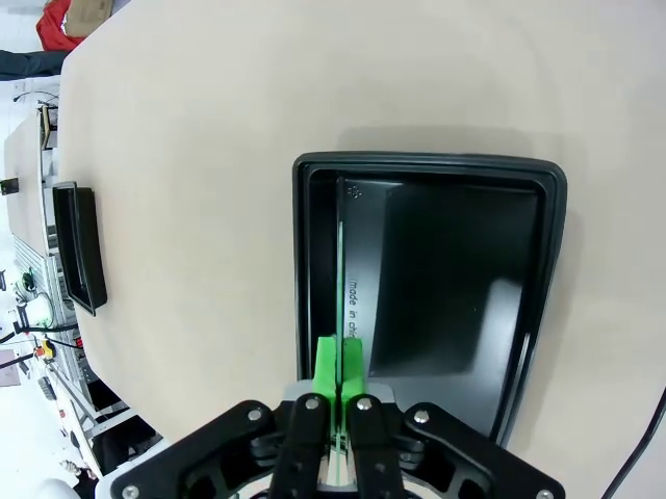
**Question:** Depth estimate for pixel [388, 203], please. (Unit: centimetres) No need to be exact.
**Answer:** Roughly 21 cm

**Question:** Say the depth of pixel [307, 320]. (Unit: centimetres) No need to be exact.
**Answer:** Roughly 22 cm

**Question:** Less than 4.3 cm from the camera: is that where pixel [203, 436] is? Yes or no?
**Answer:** No

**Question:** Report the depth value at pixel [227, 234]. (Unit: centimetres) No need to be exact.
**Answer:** Roughly 29 cm

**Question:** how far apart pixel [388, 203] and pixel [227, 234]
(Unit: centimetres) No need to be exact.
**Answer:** Roughly 14 cm

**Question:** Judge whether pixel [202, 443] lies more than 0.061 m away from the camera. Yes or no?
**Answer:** Yes

